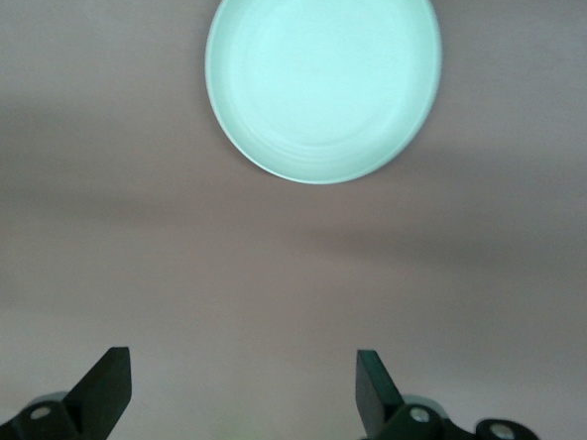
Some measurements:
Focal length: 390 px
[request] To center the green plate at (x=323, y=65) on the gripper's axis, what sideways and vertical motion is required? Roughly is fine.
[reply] Shift 7 centimeters right and 19 centimeters up.
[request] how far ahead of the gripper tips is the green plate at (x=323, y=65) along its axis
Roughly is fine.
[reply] 25 centimeters.
